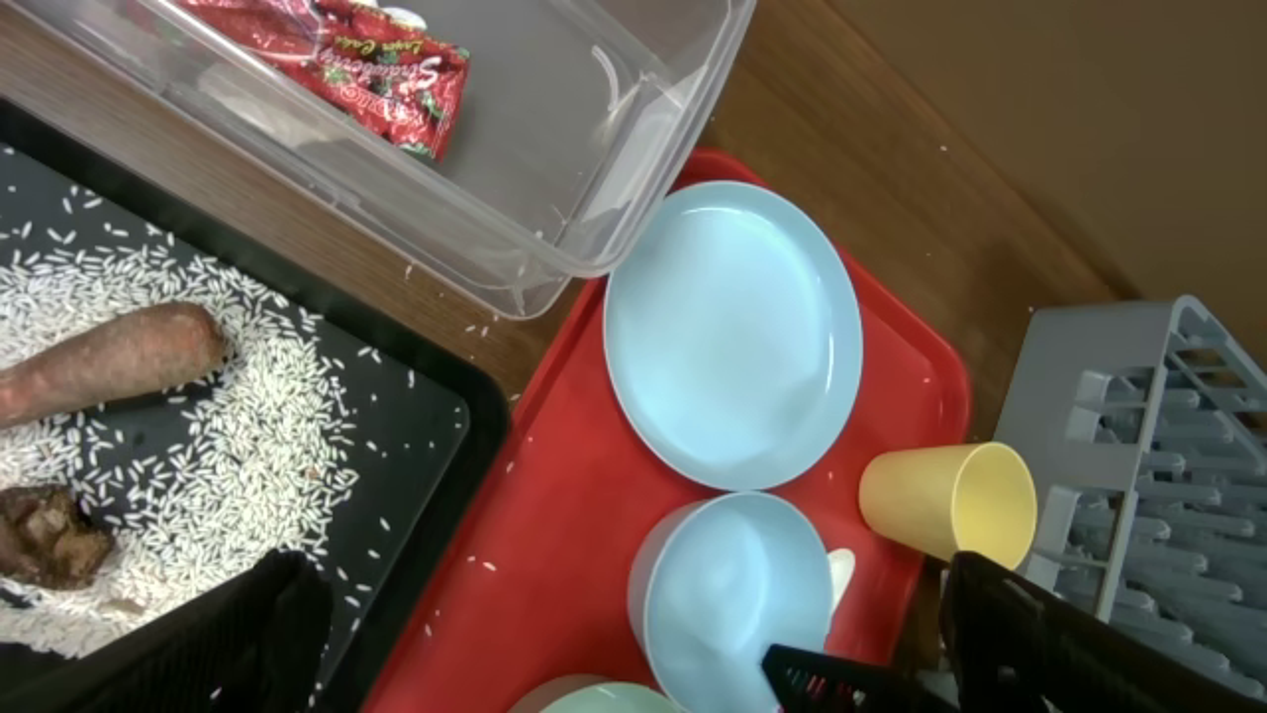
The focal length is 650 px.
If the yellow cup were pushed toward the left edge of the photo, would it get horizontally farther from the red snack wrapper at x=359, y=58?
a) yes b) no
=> b) no
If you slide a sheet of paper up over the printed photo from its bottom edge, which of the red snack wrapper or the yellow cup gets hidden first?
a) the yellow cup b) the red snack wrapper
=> a) the yellow cup
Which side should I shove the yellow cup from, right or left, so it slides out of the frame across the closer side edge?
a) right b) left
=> b) left
